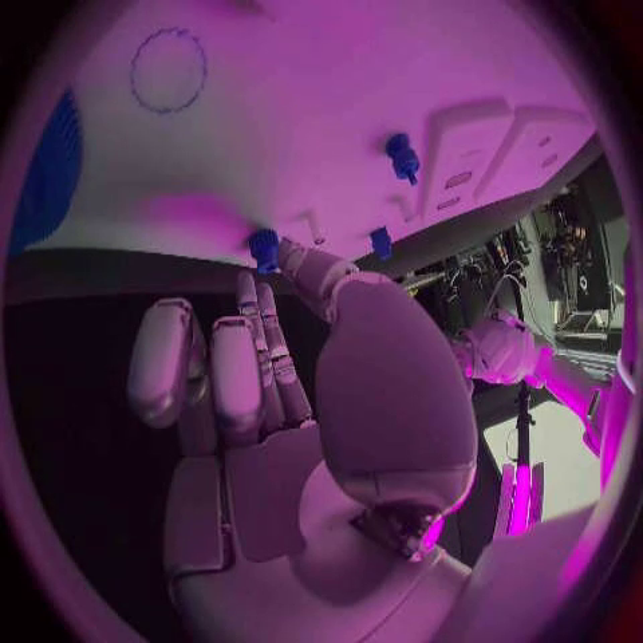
1. Guess how far the spot at pixel (298, 137) is from the lens.
Somewhere near 2.5 inches.
2. Distance from camera to the spot at pixel (235, 257): does it exceed 2 inches? (Y/N)
Y
3. what depth is the spot at pixel (174, 216) at
Somewhere near 2.8 inches.
